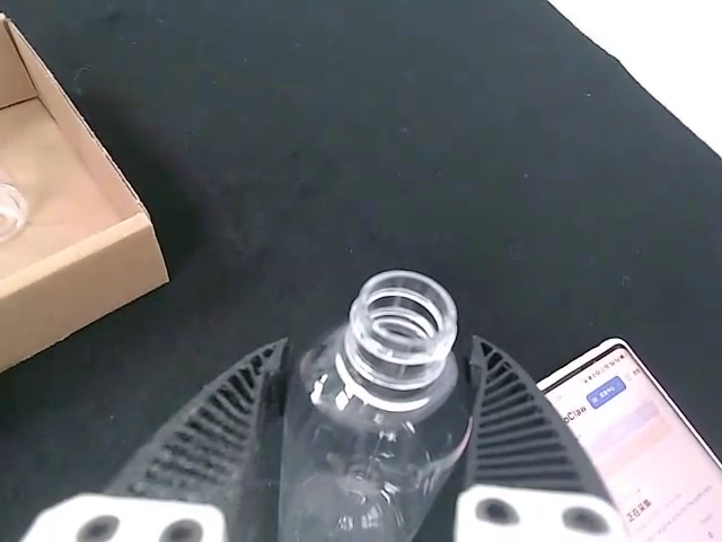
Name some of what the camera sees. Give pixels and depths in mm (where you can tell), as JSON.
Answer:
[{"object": "phone", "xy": [633, 429], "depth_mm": 241}, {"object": "uncapped bottle", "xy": [396, 323]}]

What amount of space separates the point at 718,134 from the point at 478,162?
0.173 metres

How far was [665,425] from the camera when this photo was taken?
244mm

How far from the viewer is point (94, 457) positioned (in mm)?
209

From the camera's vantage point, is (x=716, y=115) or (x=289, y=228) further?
(x=716, y=115)

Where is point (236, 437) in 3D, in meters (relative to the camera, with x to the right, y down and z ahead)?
(-0.022, 0.033, 0.097)

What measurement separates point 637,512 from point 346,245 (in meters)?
0.180

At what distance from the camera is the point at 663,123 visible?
333 mm

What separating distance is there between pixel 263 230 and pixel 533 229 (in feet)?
0.483

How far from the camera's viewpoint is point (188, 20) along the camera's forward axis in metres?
0.318

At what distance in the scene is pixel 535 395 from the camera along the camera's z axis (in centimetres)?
10.4

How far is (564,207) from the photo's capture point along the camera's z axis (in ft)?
0.963

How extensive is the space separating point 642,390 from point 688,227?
4.32 inches

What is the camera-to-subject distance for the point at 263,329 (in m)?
0.241

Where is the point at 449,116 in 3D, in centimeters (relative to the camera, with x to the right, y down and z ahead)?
(5.8, -8.9, 31.2)

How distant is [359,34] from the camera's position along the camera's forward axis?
331 millimetres

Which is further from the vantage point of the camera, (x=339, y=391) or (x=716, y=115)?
(x=716, y=115)

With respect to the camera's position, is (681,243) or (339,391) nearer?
(339,391)
